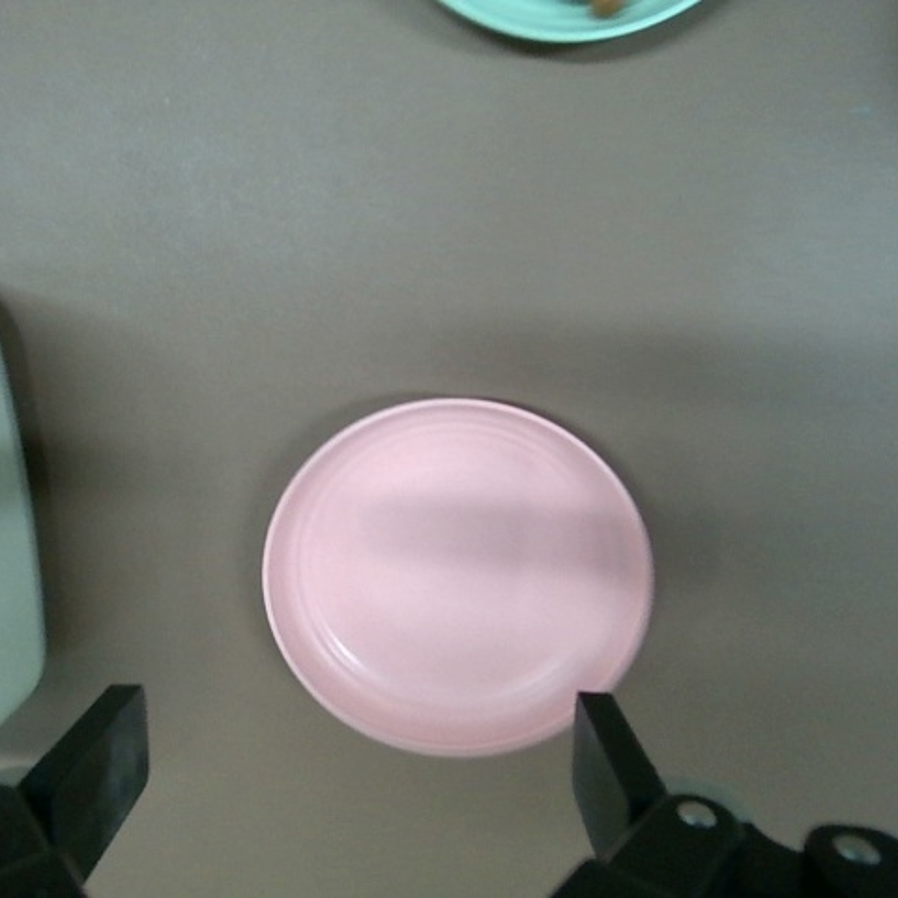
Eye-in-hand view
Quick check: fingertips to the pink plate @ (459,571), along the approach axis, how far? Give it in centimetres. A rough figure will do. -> About 23 cm, forward only.
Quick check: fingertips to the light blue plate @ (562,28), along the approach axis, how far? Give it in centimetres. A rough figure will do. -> About 17 cm, forward only.
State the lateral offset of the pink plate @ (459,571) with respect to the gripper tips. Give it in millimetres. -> About 37 mm to the right.
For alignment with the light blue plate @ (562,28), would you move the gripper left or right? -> For the light blue plate @ (562,28), it's right.
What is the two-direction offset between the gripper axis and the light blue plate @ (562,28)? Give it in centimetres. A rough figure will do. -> Move the gripper 8 cm to the right and 24 cm up.
